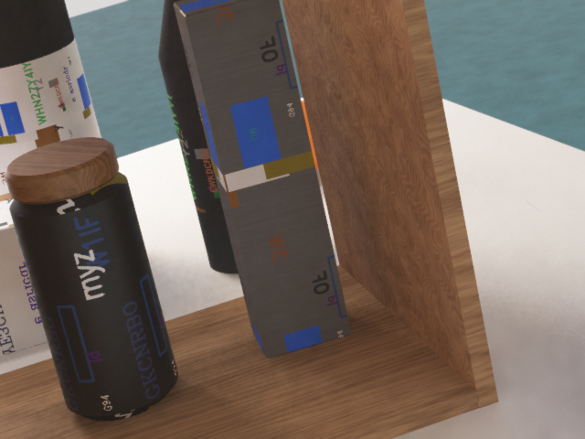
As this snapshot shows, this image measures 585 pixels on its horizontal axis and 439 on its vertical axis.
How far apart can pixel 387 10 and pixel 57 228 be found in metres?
0.190

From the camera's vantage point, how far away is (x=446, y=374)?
780mm

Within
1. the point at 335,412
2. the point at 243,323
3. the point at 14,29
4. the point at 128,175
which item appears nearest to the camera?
the point at 335,412

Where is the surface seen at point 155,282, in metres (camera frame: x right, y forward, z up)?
(-0.086, 1.004, -0.039)

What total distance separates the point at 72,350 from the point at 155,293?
51 millimetres

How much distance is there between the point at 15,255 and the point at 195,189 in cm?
12.0

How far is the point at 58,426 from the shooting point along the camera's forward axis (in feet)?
2.682

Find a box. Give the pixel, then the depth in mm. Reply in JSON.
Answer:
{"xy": [264, 171], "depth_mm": 808}

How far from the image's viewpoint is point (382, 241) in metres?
0.837

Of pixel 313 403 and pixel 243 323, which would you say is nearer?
pixel 313 403

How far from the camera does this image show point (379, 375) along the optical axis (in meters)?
0.795

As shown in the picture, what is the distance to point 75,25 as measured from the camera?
17.342ft

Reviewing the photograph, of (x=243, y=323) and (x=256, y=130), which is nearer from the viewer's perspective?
(x=256, y=130)

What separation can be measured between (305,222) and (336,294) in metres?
0.044

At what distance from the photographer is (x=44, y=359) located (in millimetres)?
927

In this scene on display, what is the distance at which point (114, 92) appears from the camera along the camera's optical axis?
4344 mm

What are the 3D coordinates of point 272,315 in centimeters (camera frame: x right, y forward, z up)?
(-1.0, 83.3, -5.0)

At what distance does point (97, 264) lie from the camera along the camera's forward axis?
2.547ft
